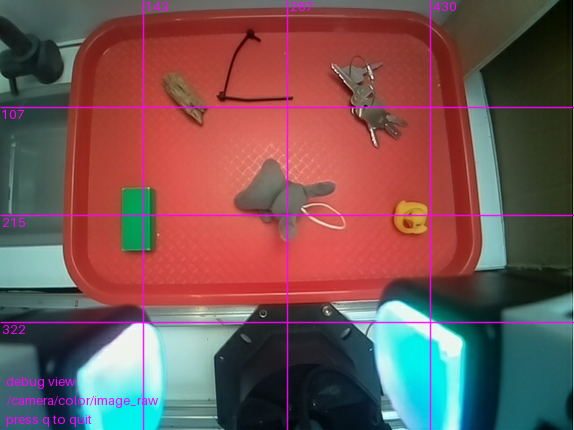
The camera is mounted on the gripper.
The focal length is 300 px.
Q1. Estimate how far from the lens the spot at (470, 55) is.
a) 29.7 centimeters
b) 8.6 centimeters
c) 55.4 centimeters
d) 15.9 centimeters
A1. a

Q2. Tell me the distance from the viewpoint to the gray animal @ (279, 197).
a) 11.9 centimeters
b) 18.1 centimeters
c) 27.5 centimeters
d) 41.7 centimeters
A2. c

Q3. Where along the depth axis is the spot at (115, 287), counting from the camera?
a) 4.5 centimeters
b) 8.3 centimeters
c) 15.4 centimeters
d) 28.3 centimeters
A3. d

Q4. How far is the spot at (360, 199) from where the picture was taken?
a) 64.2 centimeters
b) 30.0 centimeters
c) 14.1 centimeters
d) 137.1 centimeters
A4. b

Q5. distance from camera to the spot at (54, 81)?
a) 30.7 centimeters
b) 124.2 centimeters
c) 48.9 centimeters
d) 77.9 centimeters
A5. a

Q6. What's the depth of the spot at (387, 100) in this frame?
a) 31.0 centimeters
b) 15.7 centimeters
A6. a

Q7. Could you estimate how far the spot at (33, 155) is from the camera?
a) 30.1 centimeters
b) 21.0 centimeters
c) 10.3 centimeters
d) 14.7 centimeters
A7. a

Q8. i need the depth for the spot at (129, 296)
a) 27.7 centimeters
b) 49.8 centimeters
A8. a

